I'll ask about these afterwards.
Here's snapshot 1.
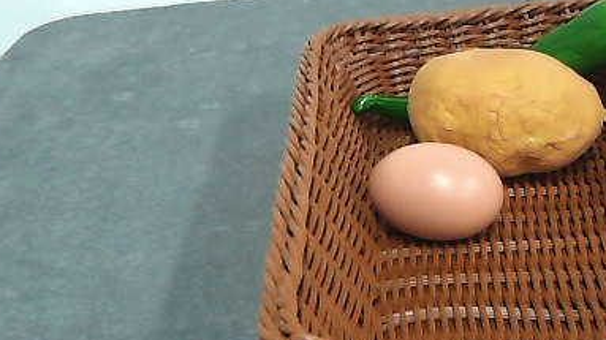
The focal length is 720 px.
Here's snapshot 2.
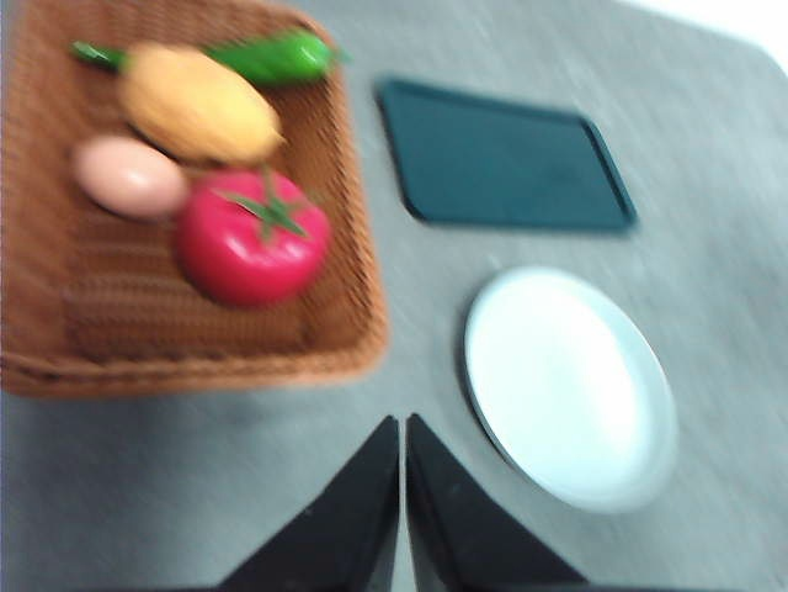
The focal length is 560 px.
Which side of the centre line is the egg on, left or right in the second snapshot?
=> left
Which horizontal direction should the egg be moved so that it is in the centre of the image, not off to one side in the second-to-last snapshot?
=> left
